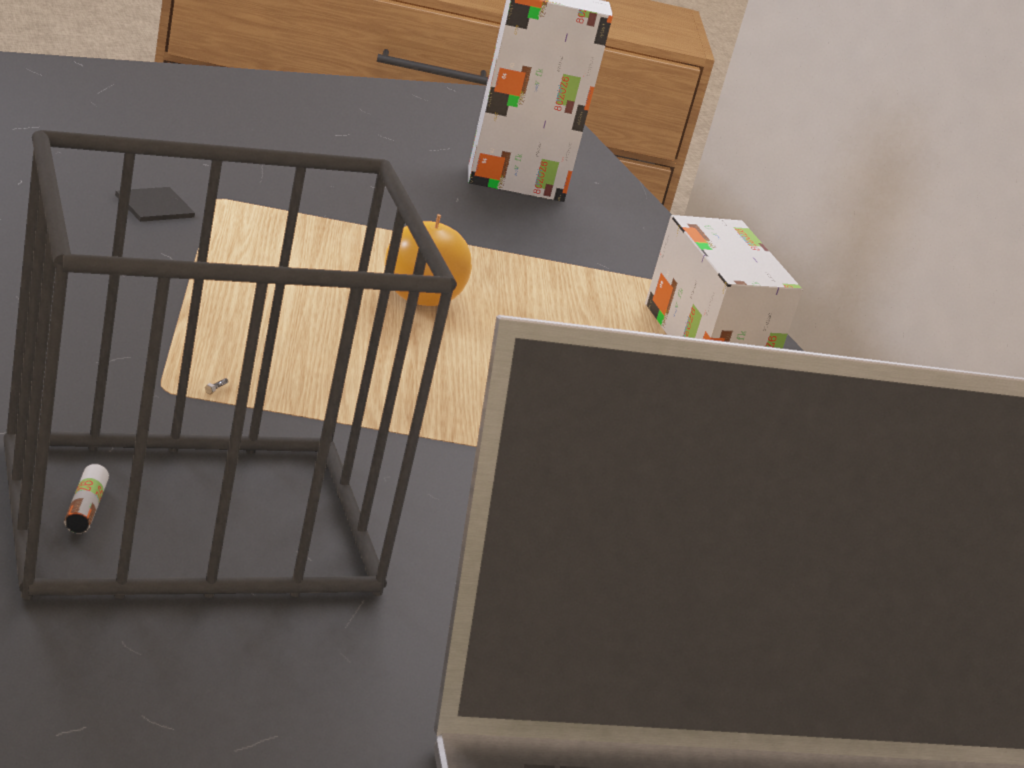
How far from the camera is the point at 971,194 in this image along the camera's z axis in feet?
4.889

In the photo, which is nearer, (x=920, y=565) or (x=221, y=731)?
(x=221, y=731)

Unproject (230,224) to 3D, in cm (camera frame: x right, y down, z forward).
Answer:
(-21.6, -12.2, 132.7)

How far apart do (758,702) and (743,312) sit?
0.422m

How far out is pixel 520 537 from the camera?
85.2 centimetres

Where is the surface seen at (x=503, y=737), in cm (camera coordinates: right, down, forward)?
(-0.4, 17.8, 87.0)

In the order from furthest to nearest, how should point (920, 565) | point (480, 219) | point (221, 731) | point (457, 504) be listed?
point (480, 219) → point (457, 504) → point (920, 565) → point (221, 731)

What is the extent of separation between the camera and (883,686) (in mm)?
916

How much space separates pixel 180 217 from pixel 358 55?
3.369 ft

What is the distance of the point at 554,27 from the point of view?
143.3 centimetres

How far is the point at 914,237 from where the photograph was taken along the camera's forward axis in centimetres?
156.0

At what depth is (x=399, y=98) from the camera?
164.0 cm

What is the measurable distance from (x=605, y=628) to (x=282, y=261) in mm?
293

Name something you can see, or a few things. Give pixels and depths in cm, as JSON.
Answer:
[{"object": "tile", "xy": [157, 204], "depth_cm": 132.0}]

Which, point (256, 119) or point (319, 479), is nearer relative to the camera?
point (319, 479)

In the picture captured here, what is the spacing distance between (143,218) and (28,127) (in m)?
0.173

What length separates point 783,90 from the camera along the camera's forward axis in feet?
5.722

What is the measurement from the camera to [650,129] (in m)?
2.349
